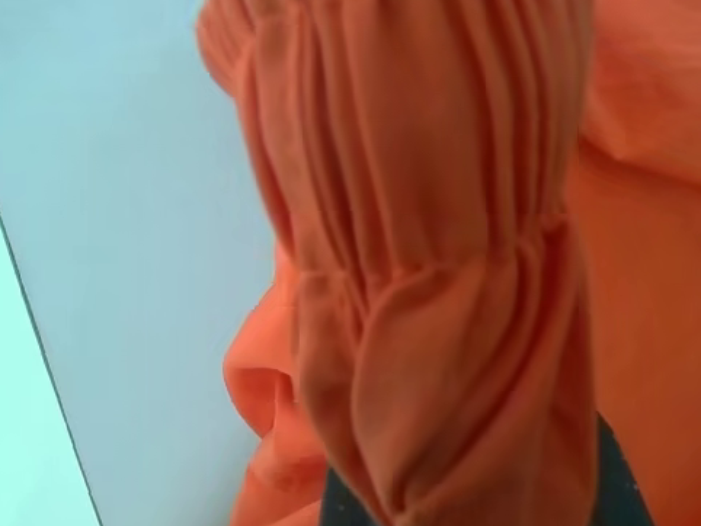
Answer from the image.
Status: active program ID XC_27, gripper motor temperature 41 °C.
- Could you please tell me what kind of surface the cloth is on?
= A plain, pale bluish-grey surface
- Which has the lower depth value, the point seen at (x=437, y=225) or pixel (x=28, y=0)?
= point seen at (x=437, y=225)
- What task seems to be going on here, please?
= Handling or lifting orange fabric
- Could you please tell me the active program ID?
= The active program ID is XC_27.
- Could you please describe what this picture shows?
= A close-up of gathered orange fabric hangs in front of the camera, with more orange cloth lying on a pale bluish surface behind it and dark gripper parts at the bottom edge.
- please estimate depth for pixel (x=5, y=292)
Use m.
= 0.295
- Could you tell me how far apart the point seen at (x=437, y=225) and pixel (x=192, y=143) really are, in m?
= 0.226
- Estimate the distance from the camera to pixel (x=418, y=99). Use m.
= 0.063
